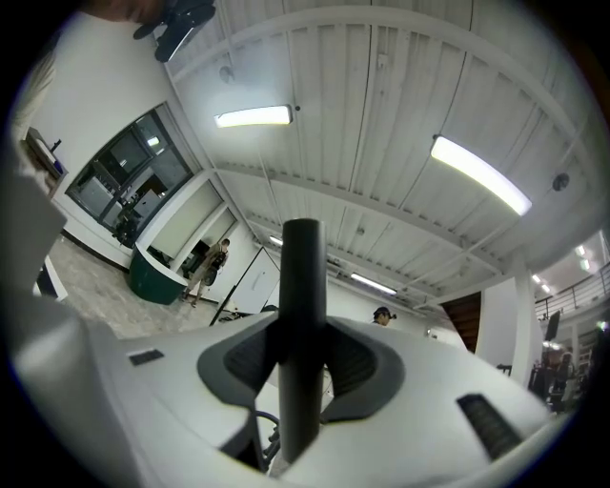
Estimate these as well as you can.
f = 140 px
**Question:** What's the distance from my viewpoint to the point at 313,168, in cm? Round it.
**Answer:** 196

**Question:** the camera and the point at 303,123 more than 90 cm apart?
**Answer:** yep

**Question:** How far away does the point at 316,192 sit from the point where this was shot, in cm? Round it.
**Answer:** 203

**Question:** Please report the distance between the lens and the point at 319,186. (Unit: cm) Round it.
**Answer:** 208

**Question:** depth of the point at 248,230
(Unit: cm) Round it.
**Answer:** 485

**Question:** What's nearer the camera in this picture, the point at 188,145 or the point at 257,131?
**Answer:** point at 257,131

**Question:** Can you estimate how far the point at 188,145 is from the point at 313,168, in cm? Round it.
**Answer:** 268

